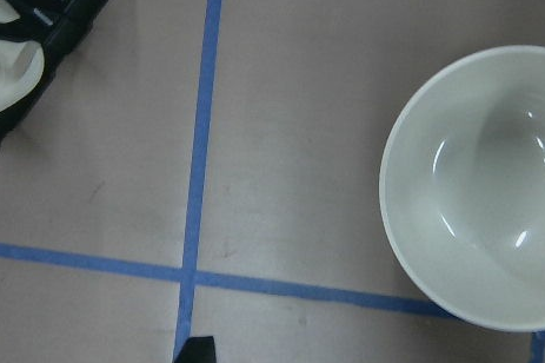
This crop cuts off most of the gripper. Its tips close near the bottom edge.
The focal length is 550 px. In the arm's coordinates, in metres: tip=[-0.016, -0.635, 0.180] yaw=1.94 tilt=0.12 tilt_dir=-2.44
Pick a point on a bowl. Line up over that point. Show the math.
Bowl: at (520, 179)
Where the gripper would land: (370, 234)
Error right in the picture ≈ 0.100 m
Error up in the picture ≈ 0.035 m
Picture right, in the arm's axes = (cos(yaw), sin(yaw)) = (cos(1.94), sin(1.94)) = (-0.361, 0.933)
Picture up, in the arm's axes = (-sin(yaw), cos(yaw)) = (-0.933, -0.361)
Move = error right × picture right + error up × picture up = 0.100 × (-0.361, 0.933) + 0.035 × (-0.933, -0.361) = (-0.069, 0.081) m
Goal = tip + move = (-0.016, -0.635) + (-0.069, 0.081) = (-0.085, -0.554) m
Distance to move = √((-0.069)² + 0.081²) = 0.106 m
Lined up to begin with (within 0.02 m)? 0.106 ≥ 0.02, so no
